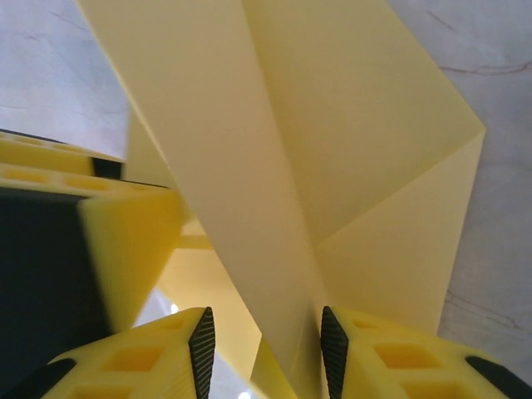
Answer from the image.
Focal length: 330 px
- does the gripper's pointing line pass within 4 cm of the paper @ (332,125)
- No.
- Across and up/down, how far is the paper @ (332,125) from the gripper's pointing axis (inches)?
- Right 0.7 in, up 2.0 in.
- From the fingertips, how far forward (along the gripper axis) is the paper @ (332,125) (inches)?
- 0.8 in.
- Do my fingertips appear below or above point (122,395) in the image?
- Above.
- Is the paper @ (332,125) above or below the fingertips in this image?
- Above.
